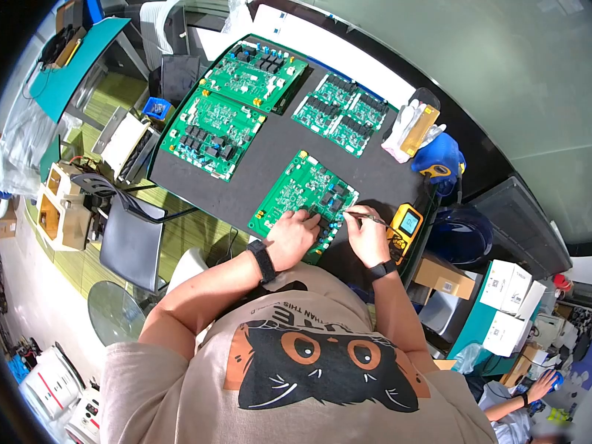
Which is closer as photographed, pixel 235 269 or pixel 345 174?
pixel 235 269

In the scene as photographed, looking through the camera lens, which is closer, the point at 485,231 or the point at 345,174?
the point at 345,174

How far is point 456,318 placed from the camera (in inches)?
33.58

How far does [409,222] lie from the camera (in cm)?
50.3

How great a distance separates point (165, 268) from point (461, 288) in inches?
60.58

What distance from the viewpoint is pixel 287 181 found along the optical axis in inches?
19.19

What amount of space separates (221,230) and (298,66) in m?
1.040

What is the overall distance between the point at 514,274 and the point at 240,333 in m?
0.978

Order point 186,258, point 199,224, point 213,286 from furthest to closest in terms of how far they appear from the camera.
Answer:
point 199,224 > point 186,258 > point 213,286

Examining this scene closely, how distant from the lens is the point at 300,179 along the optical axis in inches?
19.34

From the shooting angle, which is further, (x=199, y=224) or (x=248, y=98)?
(x=199, y=224)

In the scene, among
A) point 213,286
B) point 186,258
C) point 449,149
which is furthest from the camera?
point 186,258

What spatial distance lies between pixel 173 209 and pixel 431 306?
5.274ft

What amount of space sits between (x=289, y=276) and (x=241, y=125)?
34.0cm

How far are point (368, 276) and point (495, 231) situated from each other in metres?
0.961

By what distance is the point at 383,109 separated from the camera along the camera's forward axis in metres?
0.502

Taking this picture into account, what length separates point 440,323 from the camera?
93.3cm

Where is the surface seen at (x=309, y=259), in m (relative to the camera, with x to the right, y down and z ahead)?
(0.030, 0.082, 0.499)

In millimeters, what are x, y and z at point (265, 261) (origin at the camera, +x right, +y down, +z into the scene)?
(-48, 61, 350)

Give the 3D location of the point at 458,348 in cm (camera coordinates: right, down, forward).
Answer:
(68.3, 55.3, 67.8)

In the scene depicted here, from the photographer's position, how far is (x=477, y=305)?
0.677 metres

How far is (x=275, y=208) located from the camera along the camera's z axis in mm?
485

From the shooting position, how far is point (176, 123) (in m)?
0.449
